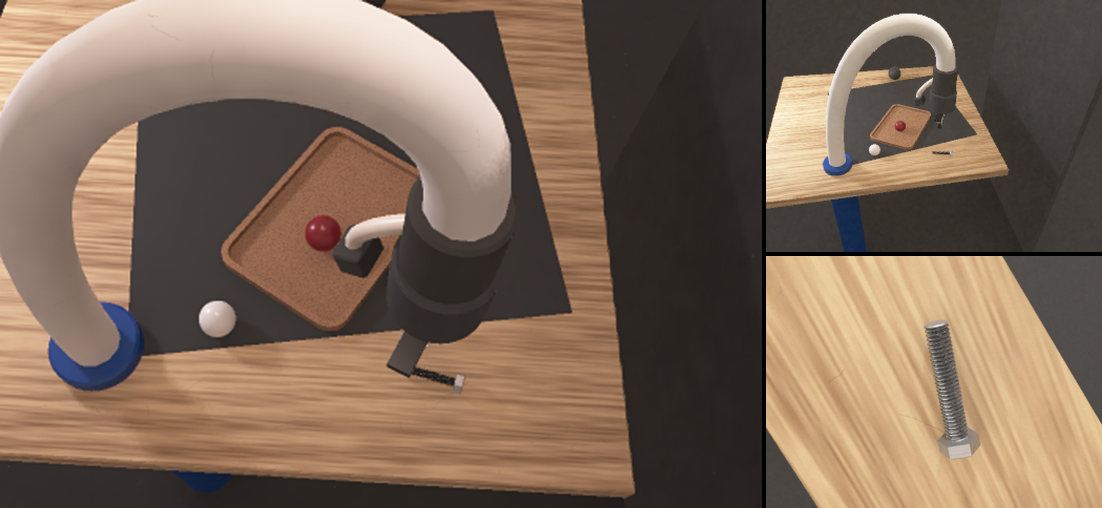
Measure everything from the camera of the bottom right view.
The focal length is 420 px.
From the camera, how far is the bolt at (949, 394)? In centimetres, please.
Maybe 20.1 centimetres.
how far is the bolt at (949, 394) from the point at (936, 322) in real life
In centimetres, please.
Roughly 3.5 centimetres in a straight line.
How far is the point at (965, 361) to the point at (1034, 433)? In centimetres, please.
approx 5.5 centimetres
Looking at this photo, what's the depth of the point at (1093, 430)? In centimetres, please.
Looks like 22.2 centimetres.
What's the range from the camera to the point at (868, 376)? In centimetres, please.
It's about 21.3 centimetres away.
